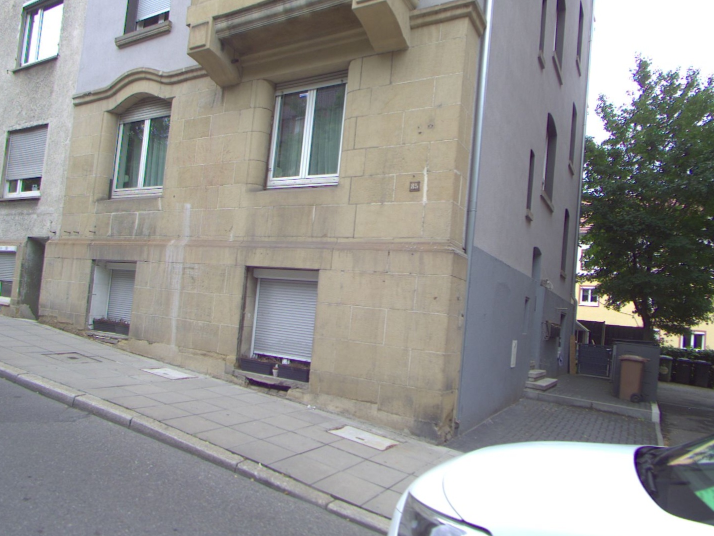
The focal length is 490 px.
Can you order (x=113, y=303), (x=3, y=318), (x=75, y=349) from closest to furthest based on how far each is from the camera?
(x=75, y=349) < (x=113, y=303) < (x=3, y=318)

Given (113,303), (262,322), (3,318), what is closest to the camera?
(262,322)

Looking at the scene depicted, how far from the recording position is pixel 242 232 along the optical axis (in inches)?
317

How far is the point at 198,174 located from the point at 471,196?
4814mm

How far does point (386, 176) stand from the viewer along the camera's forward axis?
22.5 feet

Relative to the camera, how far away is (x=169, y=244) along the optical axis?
28.8 ft

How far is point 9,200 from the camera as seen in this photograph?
11865mm

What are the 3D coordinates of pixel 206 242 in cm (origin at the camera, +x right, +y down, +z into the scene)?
(-256, -41, 836)

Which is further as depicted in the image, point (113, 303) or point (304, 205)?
point (113, 303)

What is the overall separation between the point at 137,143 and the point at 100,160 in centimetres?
82

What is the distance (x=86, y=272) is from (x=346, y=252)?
609 centimetres

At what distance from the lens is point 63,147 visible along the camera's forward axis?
1103cm

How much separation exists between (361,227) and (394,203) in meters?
0.57

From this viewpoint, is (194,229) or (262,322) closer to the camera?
(262,322)

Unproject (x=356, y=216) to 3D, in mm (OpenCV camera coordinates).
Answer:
(-9, -685, 7000)

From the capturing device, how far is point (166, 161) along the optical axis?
9193 millimetres

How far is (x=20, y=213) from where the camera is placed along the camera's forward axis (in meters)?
11.6

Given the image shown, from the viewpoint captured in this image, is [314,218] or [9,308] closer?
[314,218]

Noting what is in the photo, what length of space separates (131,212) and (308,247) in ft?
14.2

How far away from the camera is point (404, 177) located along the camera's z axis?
22.0ft

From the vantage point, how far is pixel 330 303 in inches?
273

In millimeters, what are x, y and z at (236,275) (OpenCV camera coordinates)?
(-1926, 112, 7880)

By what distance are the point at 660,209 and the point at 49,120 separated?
771 inches
